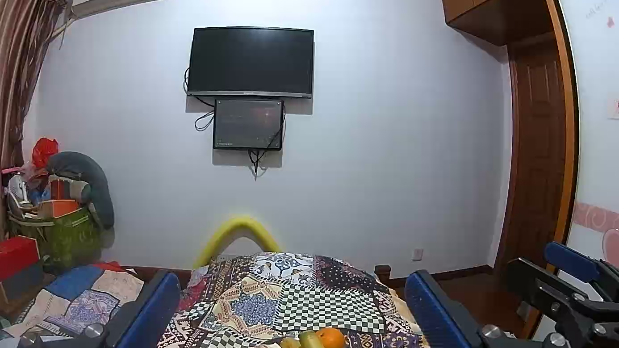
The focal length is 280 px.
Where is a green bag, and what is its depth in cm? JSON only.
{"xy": [65, 235], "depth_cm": 112.9}
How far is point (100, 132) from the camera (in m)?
1.437
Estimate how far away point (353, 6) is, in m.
1.503
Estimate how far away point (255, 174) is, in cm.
162.2
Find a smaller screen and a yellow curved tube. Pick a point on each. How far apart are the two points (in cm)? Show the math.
Smaller screen: pixel (247, 124), depth ≈ 148.9 cm
Yellow curved tube: pixel (239, 223), depth ≈ 163.1 cm
Gap across the image ≈ 57.1 cm
Depth gap = 163.1 - 148.9 = 14.2 cm
Distance = sqrt(gap across the image^2 + depth gap^2) = sqrt(57.1^2 + 14.2^2) = 58.8 cm
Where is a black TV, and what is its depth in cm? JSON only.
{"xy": [251, 63], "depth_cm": 143.7}
